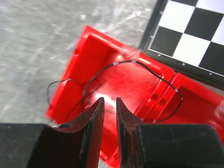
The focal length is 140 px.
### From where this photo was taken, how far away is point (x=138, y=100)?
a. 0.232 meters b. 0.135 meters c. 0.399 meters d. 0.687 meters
a

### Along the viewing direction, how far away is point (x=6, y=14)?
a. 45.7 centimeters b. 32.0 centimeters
b

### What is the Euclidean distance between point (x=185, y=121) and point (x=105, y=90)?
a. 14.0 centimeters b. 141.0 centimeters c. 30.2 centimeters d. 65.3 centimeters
a

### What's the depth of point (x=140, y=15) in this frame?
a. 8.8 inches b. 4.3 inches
a

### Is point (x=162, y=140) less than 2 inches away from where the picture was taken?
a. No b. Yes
b

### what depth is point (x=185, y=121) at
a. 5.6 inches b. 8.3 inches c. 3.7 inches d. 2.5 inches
b

